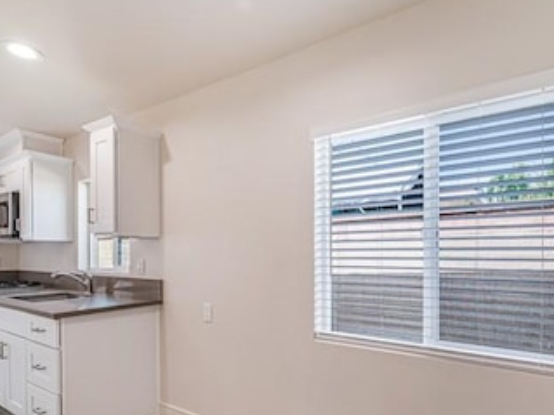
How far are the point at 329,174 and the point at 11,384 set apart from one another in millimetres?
2703

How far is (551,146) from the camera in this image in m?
1.33

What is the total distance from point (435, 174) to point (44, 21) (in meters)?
2.02

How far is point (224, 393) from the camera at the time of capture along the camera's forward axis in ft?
7.72

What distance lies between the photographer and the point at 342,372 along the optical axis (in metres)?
1.79

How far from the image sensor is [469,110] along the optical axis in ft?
5.09

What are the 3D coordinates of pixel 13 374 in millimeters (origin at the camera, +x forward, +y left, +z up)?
(2786, 1808, -1207)

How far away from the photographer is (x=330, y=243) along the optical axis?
198cm

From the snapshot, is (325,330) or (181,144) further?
(181,144)

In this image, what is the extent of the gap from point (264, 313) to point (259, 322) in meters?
0.07

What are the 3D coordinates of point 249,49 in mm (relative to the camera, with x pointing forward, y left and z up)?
(2252, 112, 852)

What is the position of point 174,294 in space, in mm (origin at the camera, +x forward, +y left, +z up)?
(2785, 702, -661)

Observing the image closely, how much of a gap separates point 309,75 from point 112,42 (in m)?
1.07

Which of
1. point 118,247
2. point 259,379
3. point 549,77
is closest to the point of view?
point 549,77

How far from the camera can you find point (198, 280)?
2.60 m

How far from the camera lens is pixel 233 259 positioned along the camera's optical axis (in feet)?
7.82

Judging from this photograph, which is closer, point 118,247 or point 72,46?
point 72,46

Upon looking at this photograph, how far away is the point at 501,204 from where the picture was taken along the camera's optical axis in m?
1.42

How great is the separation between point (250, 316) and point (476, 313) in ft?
4.30

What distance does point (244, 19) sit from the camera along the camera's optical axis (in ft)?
6.55

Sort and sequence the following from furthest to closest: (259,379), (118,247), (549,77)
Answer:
(118,247)
(259,379)
(549,77)

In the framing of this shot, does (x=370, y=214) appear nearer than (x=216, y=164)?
Yes

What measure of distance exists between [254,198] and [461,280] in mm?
1277
